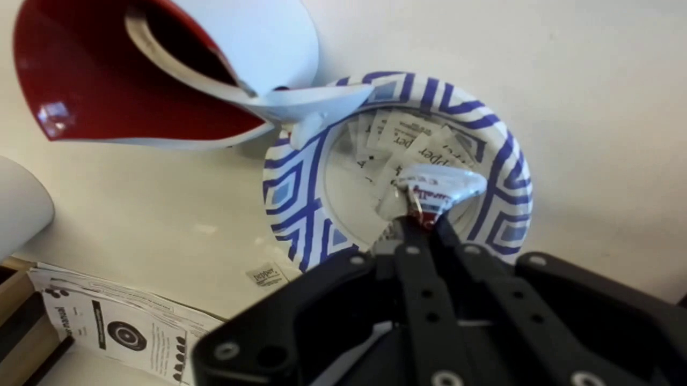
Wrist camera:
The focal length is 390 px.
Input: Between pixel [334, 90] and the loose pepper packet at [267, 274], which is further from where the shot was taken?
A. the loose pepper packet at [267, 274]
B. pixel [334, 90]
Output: A
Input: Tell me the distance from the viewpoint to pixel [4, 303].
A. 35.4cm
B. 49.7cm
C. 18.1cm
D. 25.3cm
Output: A
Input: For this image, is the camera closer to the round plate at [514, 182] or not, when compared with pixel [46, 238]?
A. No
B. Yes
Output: B
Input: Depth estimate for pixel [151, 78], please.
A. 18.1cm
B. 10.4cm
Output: A
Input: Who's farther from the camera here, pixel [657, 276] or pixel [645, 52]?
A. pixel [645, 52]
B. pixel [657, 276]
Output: B
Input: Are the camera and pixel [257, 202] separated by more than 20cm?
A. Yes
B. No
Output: A
